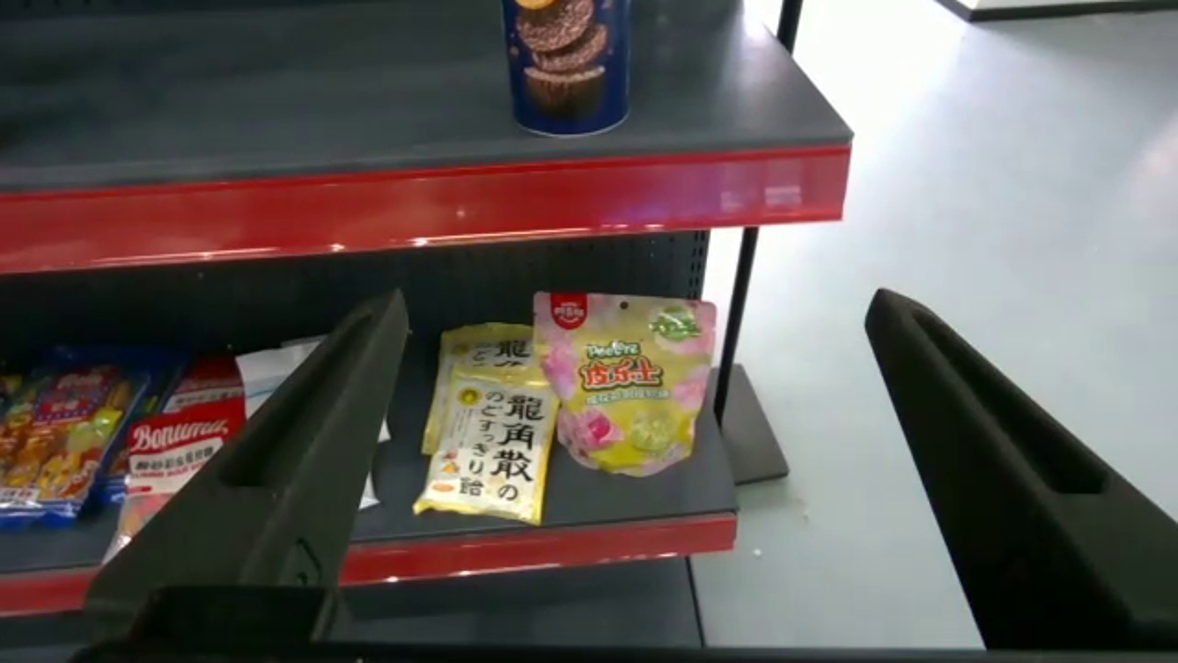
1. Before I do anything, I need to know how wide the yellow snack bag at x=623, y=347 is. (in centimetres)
About 15.6 centimetres
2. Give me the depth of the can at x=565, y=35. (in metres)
About 0.288 metres
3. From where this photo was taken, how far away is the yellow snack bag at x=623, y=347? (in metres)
About 0.582 metres
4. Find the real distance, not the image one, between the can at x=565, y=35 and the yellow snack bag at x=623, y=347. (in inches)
About 13.2 inches
